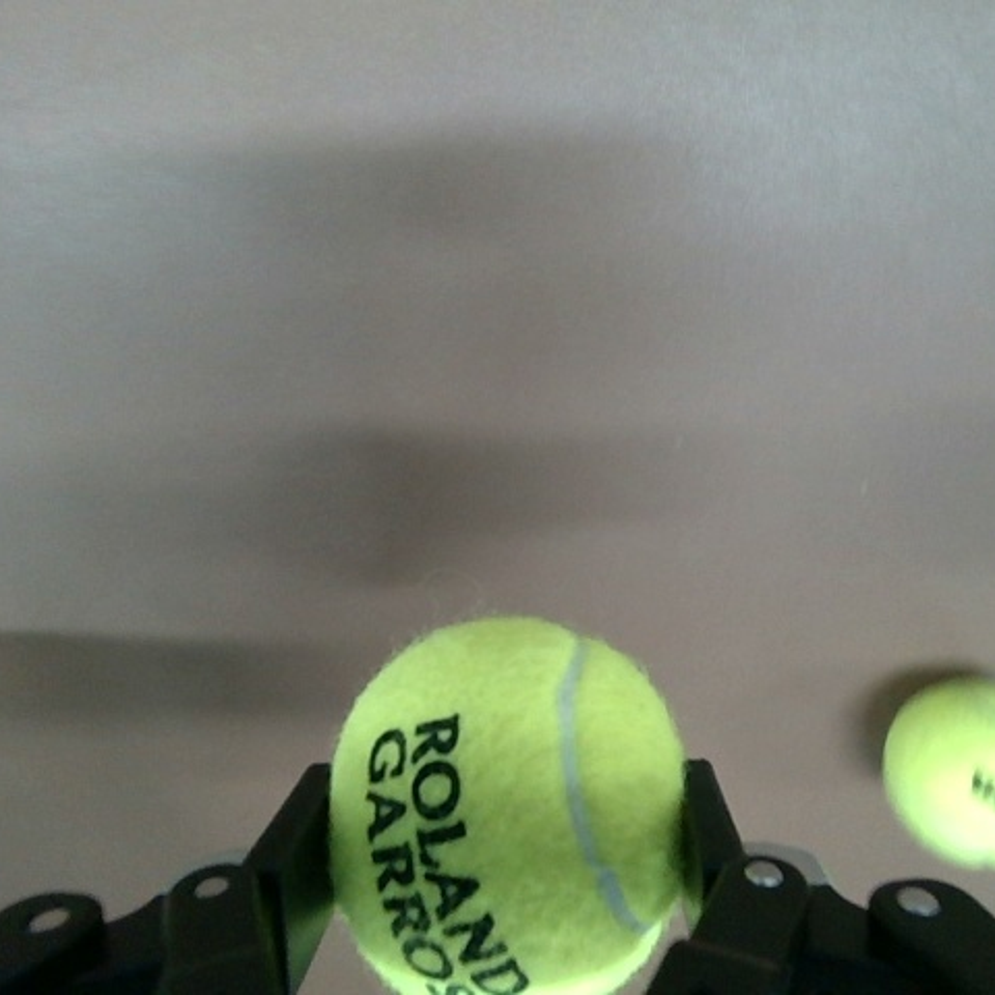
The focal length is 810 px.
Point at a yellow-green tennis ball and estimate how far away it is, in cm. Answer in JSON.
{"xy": [508, 761], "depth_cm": 12.4}
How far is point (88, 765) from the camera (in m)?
0.390
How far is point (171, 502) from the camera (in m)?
0.328
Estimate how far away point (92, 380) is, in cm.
31.0
